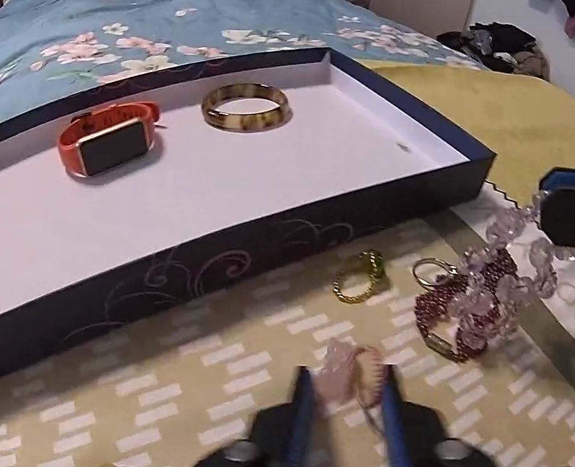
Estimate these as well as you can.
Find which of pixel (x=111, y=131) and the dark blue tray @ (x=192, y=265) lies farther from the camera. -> Pixel (x=111, y=131).
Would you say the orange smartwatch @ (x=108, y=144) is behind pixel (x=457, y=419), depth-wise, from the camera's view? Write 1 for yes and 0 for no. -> 1
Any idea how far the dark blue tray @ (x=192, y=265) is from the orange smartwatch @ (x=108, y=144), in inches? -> About 4.4 in.
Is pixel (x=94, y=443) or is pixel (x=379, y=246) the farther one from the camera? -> Pixel (x=379, y=246) is further away.
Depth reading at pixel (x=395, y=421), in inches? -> 3.5 in or so.
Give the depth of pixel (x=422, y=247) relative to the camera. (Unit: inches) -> Maybe 7.0 in.
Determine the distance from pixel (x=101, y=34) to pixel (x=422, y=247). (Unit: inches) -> About 32.5 in, straight-line.
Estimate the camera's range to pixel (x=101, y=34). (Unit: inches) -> I'd say 26.8 in.
